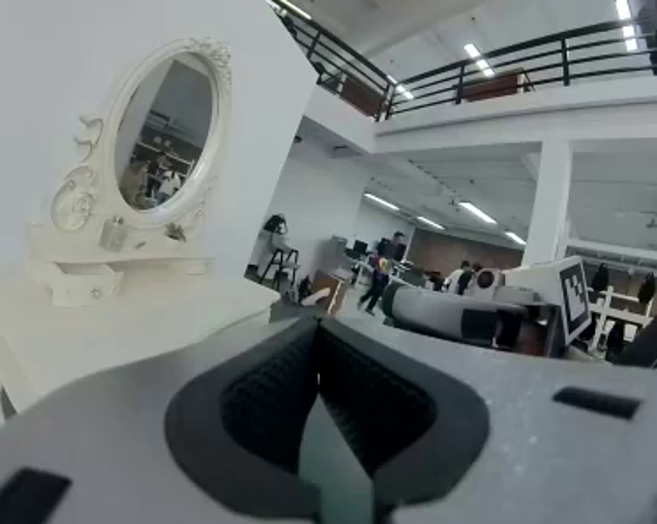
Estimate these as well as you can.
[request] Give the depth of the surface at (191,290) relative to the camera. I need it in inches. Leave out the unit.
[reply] 33.3
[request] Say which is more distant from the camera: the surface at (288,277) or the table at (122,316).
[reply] surface at (288,277)
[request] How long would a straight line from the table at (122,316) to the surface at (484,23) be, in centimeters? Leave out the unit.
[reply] 642.9
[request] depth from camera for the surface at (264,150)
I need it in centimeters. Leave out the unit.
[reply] 125.2
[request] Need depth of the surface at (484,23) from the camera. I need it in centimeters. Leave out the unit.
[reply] 340.1
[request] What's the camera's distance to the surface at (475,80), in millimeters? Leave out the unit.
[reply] 2461
